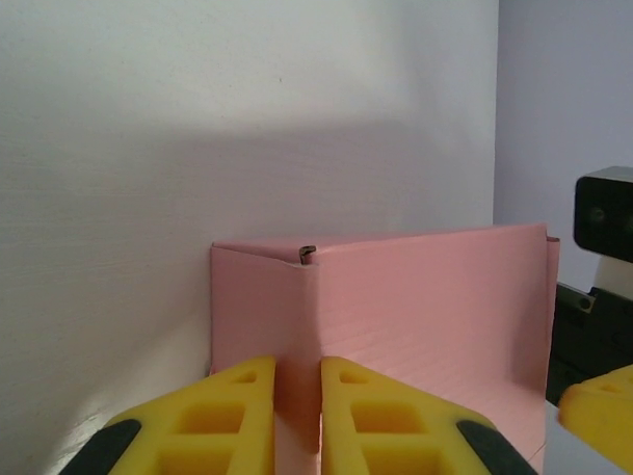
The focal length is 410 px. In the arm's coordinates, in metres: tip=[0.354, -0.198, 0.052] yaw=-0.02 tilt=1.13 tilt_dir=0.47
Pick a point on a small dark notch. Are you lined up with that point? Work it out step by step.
Small dark notch: pixel (307, 253)
Going straight down, the gripper lands at: (294, 374)
Gap right in the image ≈ 0.004 m
Gap up in the image ≈ 0.028 m
Image right, in the arm's axes = (cos(yaw), sin(yaw)) = (cos(-0.02), sin(-0.02)) = (1.000, -0.020)
Image up, in the arm's axes = (-sin(yaw), cos(yaw)) = (0.020, 1.000)
Move = gap right * image right + gap up * image up = 0.004 * (1.000, -0.020) + 0.028 * (0.020, 1.000) = (0.005, 0.028) m
New position = tip + move = (0.354, -0.198) + (0.005, 0.028) = (0.359, -0.170) m
Length of the move = sqrt(0.005^2 + 0.028^2) = 0.028 m
Lined up (within 0.02 m)? 0.028 >= 0.02, so no
